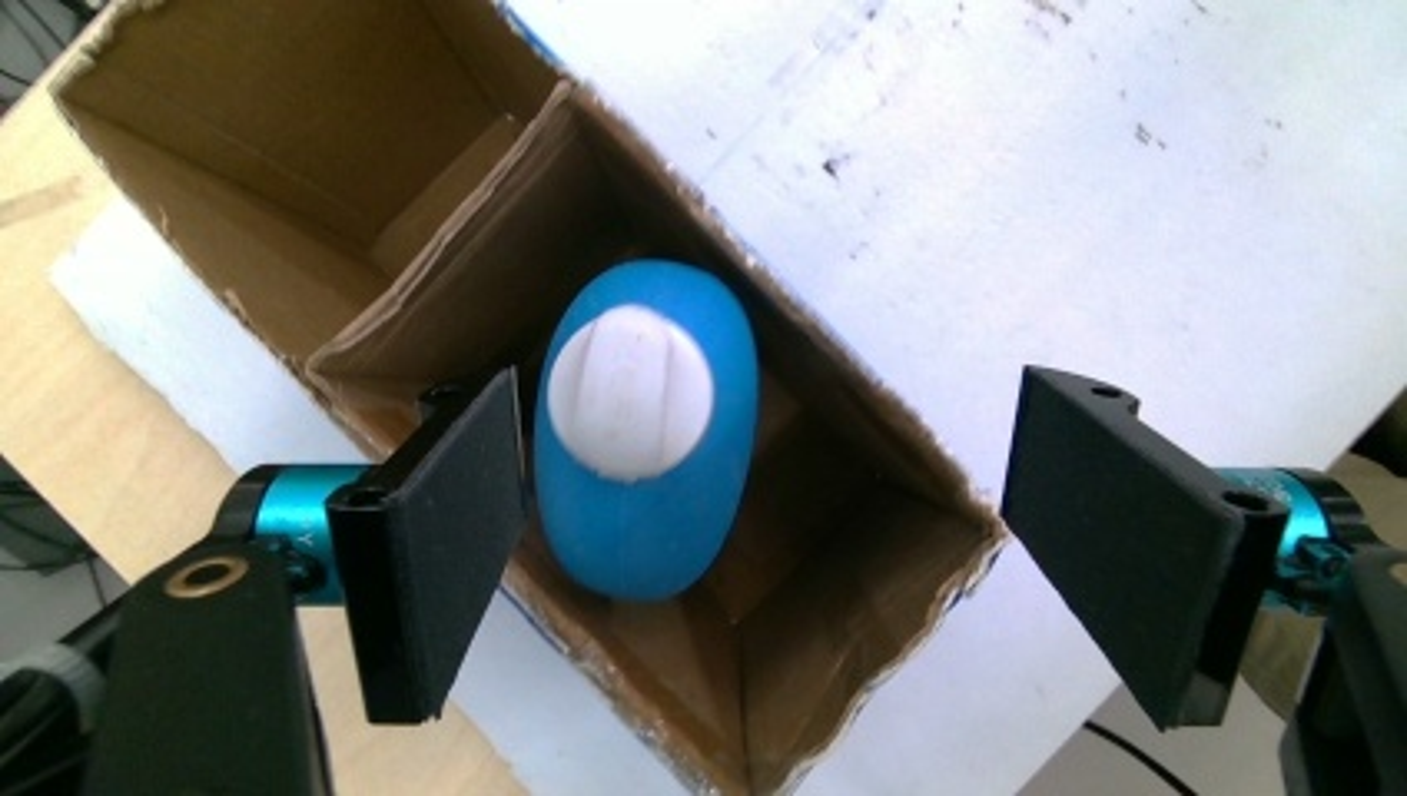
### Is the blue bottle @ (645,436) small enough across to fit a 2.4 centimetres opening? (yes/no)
no

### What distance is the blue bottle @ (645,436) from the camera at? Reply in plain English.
The distance from the camera to the blue bottle @ (645,436) is 13.7 centimetres.

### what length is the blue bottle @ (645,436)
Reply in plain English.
At its longest, the blue bottle @ (645,436) measures roughly 8.2 centimetres.

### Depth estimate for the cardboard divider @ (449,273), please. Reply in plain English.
The cardboard divider @ (449,273) has a depth from the camera of 19.4 centimetres.

